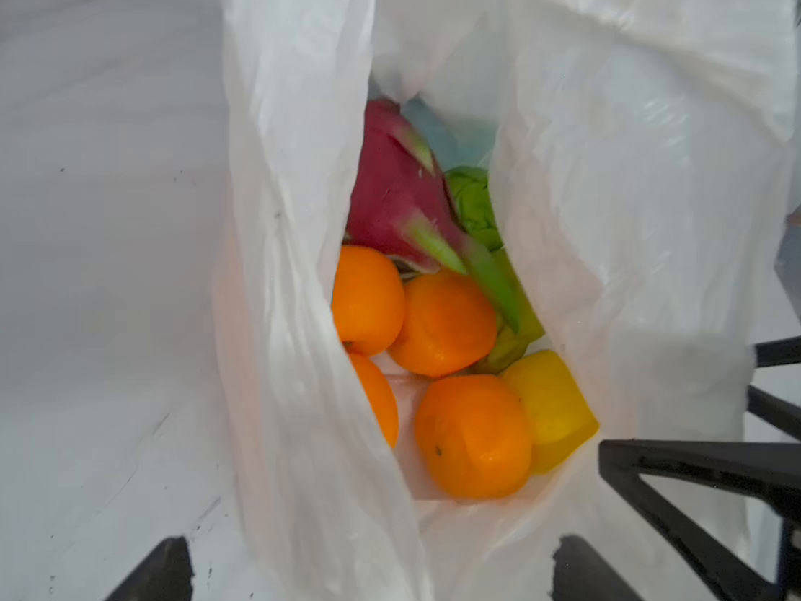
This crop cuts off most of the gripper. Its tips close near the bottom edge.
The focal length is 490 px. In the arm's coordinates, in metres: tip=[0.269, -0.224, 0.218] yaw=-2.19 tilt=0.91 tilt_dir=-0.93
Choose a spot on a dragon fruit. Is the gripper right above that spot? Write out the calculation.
Dragon fruit: at (402, 221)
Spot straight below the gripper: (233, 528)
Offset right in the image ≈ 0.073 m
Offset up in the image ≈ 0.158 m
Image right, in the arm's axes = (cos(yaw), sin(yaw)) = (cos(-2.19), sin(-2.19)) = (-0.580, -0.814)
Image up, in the arm's axes = (-sin(yaw), cos(yaw)) = (0.814, -0.580)
Move = offset right × image right + offset up × image up = 0.073 × (-0.580, -0.814) + 0.158 × (0.814, -0.580) = (0.086, -0.151) m
New position = tip + move = (0.269, -0.224) + (0.086, -0.151) = (0.355, -0.375) m
Length of the move = √(0.086² + (-0.151)²) = 0.174 m
Lined up (within 0.02 m)? 0.174 ≥ 0.02, so no
